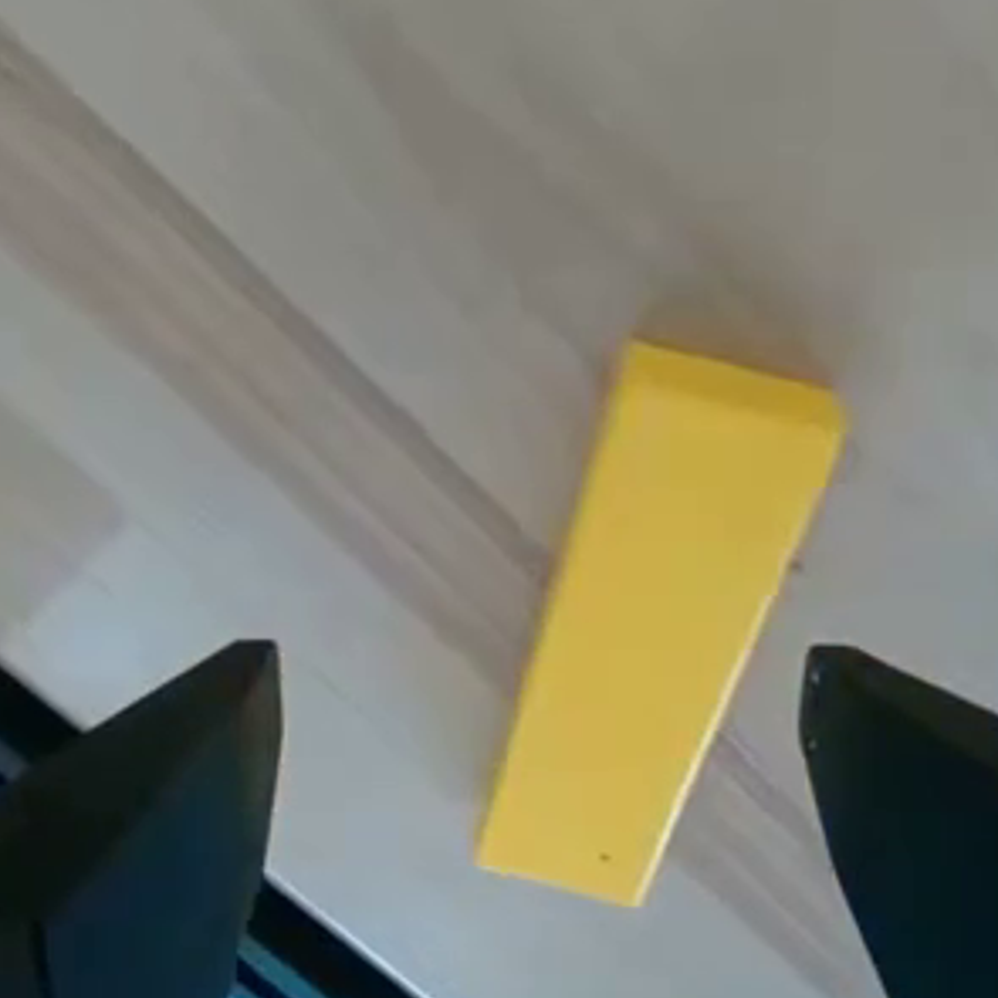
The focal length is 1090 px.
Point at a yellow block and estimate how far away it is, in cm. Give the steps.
Position in the image: (668, 624)
Endpoints: (545, 595), (749, 656)
Size in pixels = √((749 − 545)² + (656 − 595)²) = 213 px
Physical size ≈ 2.9 cm
Distance from the camera = focal length × physical size / size in pixels = 1090 × 2.9 / 213 = 14.8 cm
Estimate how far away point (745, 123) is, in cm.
12.6
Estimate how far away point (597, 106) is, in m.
0.129
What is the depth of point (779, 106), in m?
0.124
